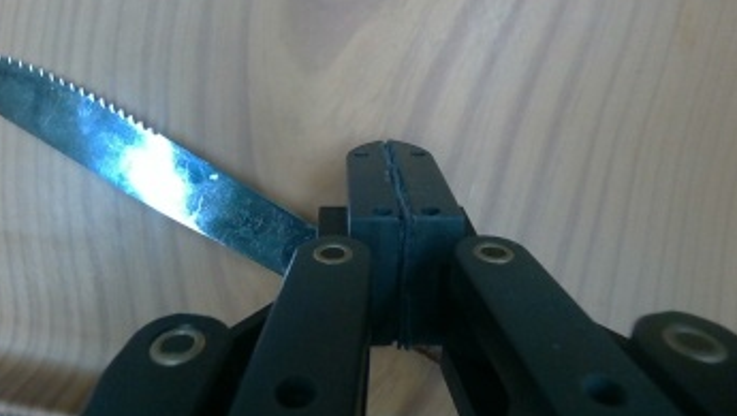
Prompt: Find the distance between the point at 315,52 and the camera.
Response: 10.7 cm

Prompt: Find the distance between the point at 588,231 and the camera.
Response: 11.6 cm

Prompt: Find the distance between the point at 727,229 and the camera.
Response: 11.9 cm

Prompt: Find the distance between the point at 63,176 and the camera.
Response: 10.4 cm

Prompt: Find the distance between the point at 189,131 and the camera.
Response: 10.6 cm

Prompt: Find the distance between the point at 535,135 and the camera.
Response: 11.3 cm

